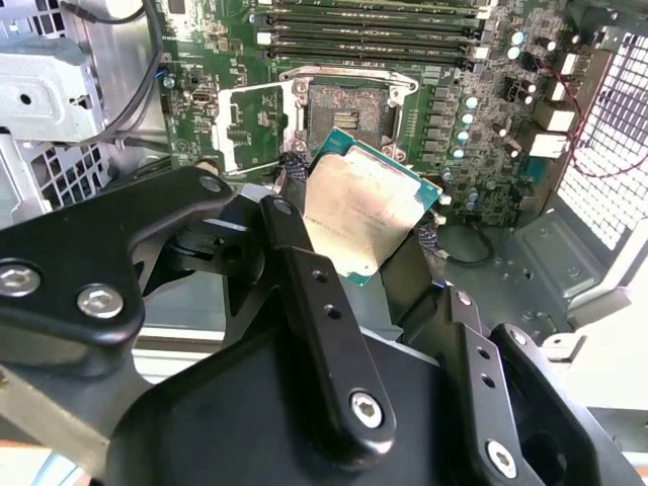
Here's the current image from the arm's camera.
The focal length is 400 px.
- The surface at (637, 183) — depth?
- 0.227 meters
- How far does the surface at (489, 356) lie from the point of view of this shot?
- 0.092 meters
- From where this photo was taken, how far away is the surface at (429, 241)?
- 0.146 meters
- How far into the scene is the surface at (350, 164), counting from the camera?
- 0.139 meters
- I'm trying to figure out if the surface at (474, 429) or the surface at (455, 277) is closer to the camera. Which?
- the surface at (474, 429)
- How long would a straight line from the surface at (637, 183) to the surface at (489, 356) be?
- 0.205 meters
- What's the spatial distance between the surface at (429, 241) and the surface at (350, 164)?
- 0.040 meters
